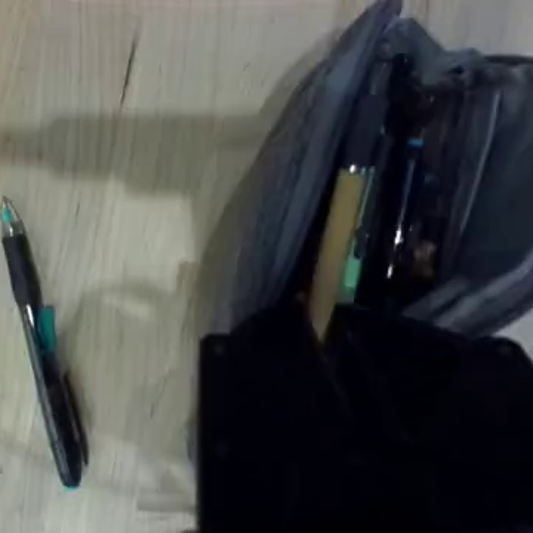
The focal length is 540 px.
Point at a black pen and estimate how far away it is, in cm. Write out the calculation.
Position in the image: (59, 413)
Endpoints: (5, 197), (78, 482)
Size in pixels = sqrt((78 - 5)^2 + (482 - 197)^2) = 294 px
Actual size: about 14.5 cm
Distance from the camera = focal length * actual size / size in pixels = 540 * 14.5 / 294 = 26.6 cm
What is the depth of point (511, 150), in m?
0.214
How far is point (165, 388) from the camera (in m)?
0.273
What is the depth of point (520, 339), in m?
0.276
